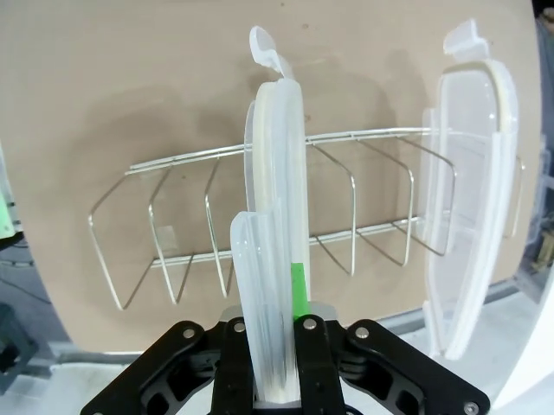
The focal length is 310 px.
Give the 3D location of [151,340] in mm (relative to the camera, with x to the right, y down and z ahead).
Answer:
(-138, 138, 308)

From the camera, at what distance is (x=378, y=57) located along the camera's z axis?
23.7cm

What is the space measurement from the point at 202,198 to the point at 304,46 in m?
0.15

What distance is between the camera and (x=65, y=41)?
0.19 metres

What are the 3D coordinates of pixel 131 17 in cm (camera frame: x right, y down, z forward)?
(-11.7, -15.8, 19.9)

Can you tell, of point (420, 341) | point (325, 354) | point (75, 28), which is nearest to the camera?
point (325, 354)

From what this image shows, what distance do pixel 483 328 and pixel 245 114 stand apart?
1685 millimetres

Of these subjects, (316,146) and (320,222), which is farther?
(320,222)

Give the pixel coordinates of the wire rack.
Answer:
(191, 159)

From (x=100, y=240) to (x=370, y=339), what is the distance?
257 mm

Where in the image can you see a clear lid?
(277, 173)

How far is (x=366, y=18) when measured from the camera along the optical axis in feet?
0.73

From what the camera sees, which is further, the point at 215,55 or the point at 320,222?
the point at 320,222

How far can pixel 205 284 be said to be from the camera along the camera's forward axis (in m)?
0.29

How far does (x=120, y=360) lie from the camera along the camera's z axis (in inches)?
52.22

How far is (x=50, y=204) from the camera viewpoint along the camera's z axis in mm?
241

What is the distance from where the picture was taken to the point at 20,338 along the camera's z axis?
122.9 centimetres

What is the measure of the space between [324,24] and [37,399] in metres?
1.83

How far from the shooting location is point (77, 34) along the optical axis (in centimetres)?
19.4
